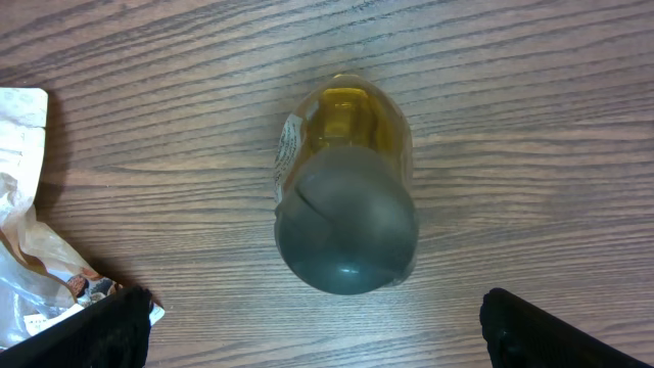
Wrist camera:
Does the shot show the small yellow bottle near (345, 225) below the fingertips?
no
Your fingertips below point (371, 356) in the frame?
no
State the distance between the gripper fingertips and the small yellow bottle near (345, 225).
3.9 cm
